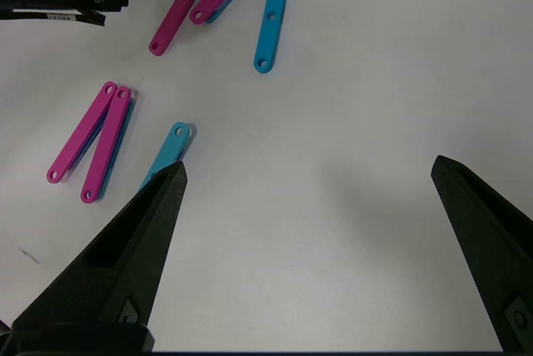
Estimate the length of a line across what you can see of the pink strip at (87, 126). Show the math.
True size ≈ 12.9 cm
Edges: (51, 182), (115, 84)
Size in the image = √((115 − 51)² + (182 − 84)²) = 117 px
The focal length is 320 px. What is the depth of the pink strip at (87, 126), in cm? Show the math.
Depth = focal length × true size / size in the image = 320 × 12.9 / 117 = 35.3 cm
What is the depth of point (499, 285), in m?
0.083
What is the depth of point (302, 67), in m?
0.301
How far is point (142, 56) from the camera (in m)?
0.360
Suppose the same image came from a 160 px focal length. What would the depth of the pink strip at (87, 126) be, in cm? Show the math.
Depth = focal length × true size / size in the image = 160 × 12.9 / 117 = 17.6 cm
